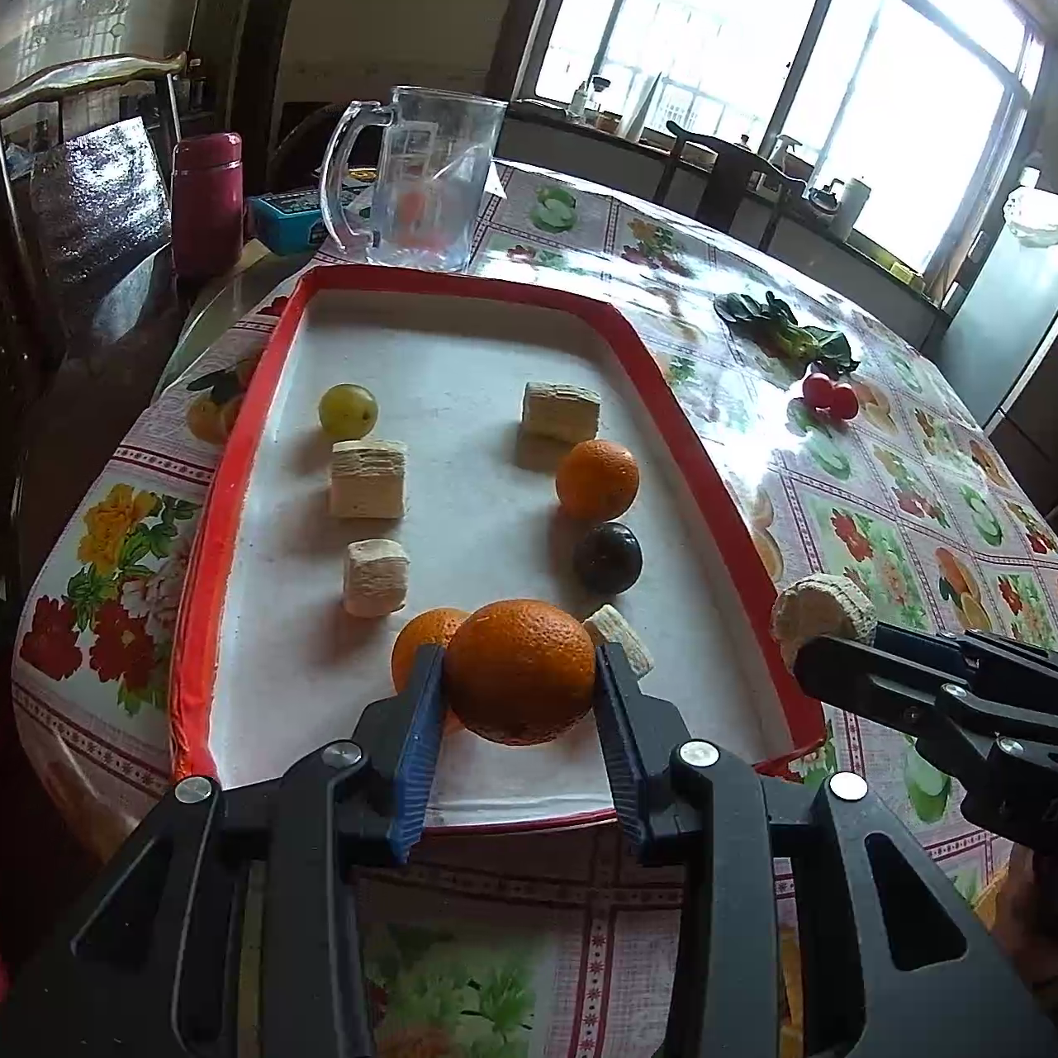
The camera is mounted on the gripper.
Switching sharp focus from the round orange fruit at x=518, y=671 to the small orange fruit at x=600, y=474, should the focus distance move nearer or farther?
Farther

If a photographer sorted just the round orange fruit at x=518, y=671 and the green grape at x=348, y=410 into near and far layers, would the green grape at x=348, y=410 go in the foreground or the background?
The background

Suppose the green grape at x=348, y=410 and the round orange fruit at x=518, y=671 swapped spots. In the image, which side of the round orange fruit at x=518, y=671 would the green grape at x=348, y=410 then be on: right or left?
Right

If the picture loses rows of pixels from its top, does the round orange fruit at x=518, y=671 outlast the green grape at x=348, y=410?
Yes

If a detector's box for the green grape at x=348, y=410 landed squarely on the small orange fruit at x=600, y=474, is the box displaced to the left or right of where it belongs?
Right

